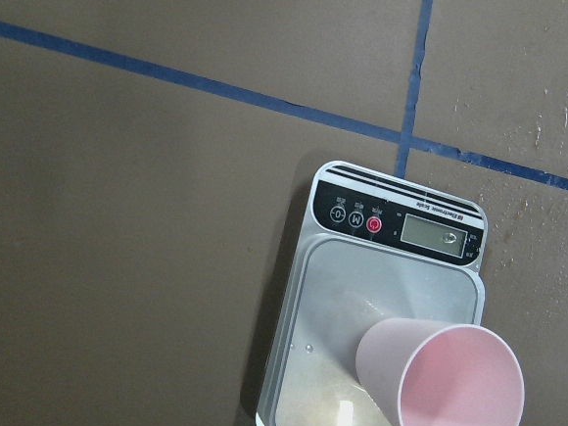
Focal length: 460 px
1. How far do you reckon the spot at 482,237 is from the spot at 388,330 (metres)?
about 0.128 metres
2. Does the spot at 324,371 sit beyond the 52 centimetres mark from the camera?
no
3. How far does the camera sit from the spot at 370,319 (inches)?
about 12.6 inches
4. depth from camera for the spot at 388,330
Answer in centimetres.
about 28.6 centimetres
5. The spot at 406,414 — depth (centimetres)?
about 29.5 centimetres
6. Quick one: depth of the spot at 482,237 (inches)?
about 14.1 inches
